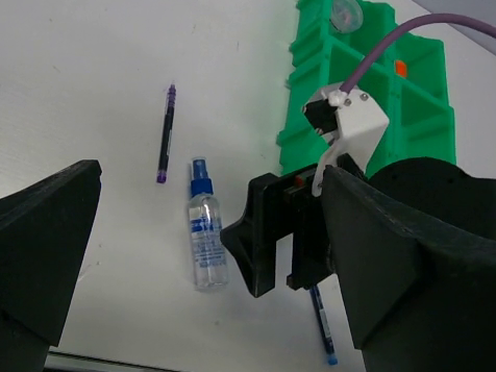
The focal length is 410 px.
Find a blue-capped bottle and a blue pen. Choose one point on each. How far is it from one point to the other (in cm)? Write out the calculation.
Blue-capped bottle: at (209, 263), depth ~ 40.0 cm
Blue pen: at (316, 299), depth ~ 46.1 cm
Gap in the image plane ~ 13.3 cm
Depth gap = 46.1 - 40.0 = 6.1 cm
Straight-line distance = sqrt(gap in the image plane**2 + depth gap**2) = sqrt(13.3**2 + 6.1**2) = 14.6 cm
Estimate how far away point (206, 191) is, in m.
0.427
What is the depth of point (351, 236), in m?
0.113
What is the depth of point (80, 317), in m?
0.349
